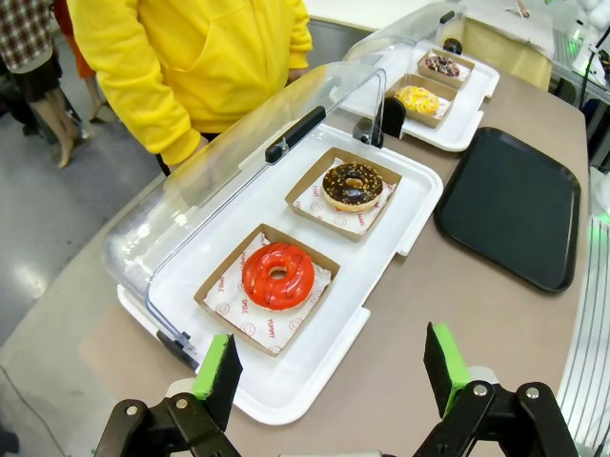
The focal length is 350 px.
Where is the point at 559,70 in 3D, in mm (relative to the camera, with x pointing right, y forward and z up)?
(1233, 1205, 788)

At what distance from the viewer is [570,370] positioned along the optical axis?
0.453 metres

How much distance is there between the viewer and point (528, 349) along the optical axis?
1.269 feet

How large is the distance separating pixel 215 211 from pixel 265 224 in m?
0.185

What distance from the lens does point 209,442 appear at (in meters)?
0.080

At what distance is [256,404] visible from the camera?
13.53 inches

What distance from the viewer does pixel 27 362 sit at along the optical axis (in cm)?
123.3

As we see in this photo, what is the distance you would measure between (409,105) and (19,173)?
2.796 meters

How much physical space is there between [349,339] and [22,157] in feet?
9.970

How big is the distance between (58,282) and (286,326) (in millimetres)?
1693

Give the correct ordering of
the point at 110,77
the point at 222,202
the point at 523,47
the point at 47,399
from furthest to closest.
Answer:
the point at 523,47
the point at 47,399
the point at 110,77
the point at 222,202

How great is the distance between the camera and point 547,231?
50.0 centimetres

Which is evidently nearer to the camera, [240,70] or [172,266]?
[172,266]

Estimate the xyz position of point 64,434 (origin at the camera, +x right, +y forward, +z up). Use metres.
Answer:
(-1.056, 1.059, -0.883)

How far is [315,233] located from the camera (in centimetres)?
50.1

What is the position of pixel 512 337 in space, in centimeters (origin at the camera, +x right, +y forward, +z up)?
(28.4, 40.0, -14.3)

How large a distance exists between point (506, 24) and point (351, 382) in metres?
1.893

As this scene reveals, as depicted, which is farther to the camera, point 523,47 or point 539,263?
point 523,47

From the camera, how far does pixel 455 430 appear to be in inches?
3.01

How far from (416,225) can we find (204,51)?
0.452 meters

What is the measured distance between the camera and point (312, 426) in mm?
350

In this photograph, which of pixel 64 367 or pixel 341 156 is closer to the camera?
pixel 341 156

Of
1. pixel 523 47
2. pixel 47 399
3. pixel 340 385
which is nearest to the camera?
pixel 340 385
